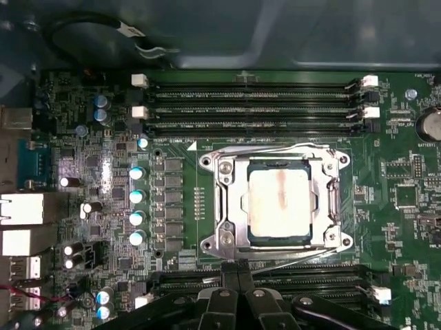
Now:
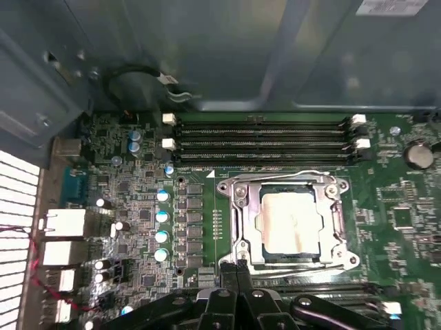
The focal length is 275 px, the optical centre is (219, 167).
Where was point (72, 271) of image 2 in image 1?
[38, 258]
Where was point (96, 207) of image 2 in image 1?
[61, 186]
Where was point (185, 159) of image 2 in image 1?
[162, 129]
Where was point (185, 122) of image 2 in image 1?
[160, 83]
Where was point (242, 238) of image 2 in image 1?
[227, 220]
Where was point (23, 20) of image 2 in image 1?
out of view
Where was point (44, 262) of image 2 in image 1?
[3, 253]
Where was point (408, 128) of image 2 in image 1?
[426, 91]
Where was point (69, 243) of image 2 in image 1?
[29, 231]
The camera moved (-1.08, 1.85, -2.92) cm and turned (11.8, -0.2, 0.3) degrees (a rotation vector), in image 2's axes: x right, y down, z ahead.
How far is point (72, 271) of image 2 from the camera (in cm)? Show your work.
Same point in image 1: (38, 258)
Lens distortion: small
Without the rotation = (38, 258) rotated by (-11.8, 0.2, -0.3) degrees = (22, 327)
Shift in y = 327 - 271 = 56 px
Pixels from centre = 327 - 167 = 160 px
Depth = (focal length * move down - pixels from centre * move ahead) / shift = (275 * 1.85 - 160 * (-2.92)) / 56 = (508.75 - (-467.2)) / 56 = 975.95 / 56 = 17.4 cm
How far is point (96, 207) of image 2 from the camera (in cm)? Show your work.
Same point in image 1: (61, 186)
Lens distortion: small
Without the rotation = (61, 186) rotated by (-11.8, 0.2, -0.3) degrees = (57, 245)
Shift in x = 57 - 96 = -39 px
Pixels from centre = 57 - 219 = -162 px
Depth = (focal length * move right - pixels from centre * move ahead) / shift = (275 * (-1.08) - (-162) * (-2.92)) / (-39) = (-297 - 473.04) / (-39) = -770.04 / (-39) = 19.7 cm
